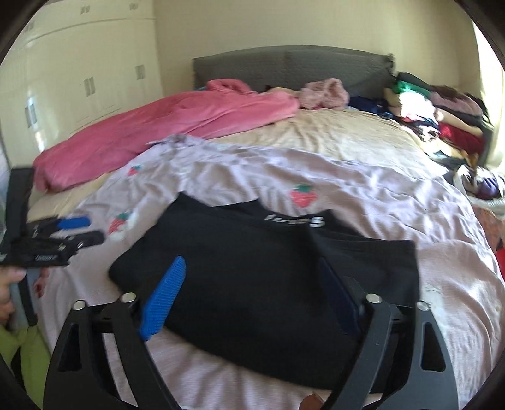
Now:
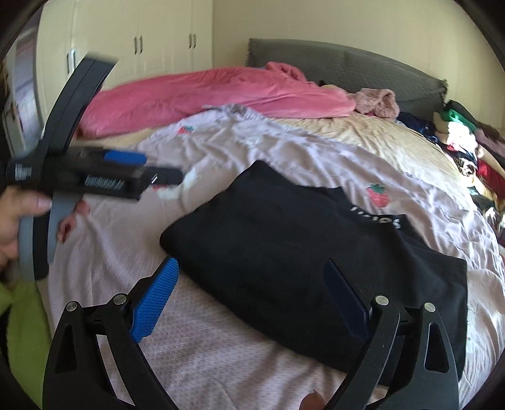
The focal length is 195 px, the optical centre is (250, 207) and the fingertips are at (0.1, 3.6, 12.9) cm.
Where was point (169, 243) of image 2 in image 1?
[114, 276]
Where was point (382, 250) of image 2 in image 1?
[291, 254]
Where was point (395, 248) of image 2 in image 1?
[306, 250]
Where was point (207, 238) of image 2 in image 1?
[138, 269]
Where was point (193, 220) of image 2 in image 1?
[129, 256]
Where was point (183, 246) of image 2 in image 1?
[123, 278]
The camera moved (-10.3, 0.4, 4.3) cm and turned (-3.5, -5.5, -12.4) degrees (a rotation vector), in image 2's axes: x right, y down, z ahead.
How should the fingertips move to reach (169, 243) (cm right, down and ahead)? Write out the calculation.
In image 1: (114, 276)
Lens distortion: too large to triangulate
Estimated depth: about 20.3 cm
Right of the camera: about -9.2 cm
Down from the camera: about 4.0 cm
From the fingertips = (right, down, depth) - fingertips = (-9.2, 4.0, 20.3) - (0.1, 3.6, 12.9) = (-9.3, 0.4, 7.4) cm
Between the fingers? no
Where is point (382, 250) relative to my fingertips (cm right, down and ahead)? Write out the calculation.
In image 1: (291, 254)
Lens distortion: too large to triangulate
Estimated depth: about 20.3 cm
Right of the camera: about 16.9 cm
Down from the camera: about 5.6 cm
From the fingertips = (right, down, depth) - fingertips = (16.9, 5.6, 20.3) - (0.1, 3.6, 12.9) = (16.8, 2.0, 7.4) cm
Between the fingers? no
